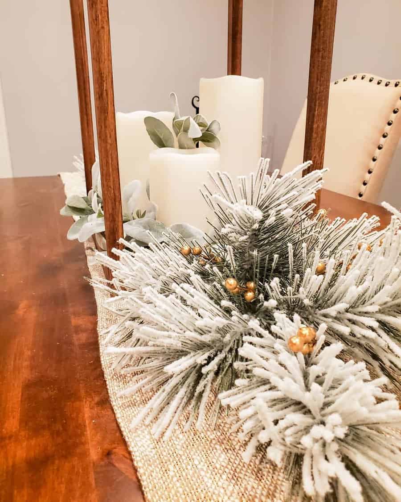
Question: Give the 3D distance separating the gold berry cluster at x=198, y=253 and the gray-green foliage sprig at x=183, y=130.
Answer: 18.2 cm

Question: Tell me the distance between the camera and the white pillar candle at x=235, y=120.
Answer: 74.9 cm

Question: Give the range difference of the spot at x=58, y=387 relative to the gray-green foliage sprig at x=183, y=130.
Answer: -14.2 cm

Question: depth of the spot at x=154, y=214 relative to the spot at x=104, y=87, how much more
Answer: 10.5 cm

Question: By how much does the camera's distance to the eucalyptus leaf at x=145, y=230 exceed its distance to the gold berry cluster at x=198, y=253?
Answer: 10.7 cm

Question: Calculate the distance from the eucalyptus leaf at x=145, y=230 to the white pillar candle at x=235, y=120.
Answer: 17.6 cm

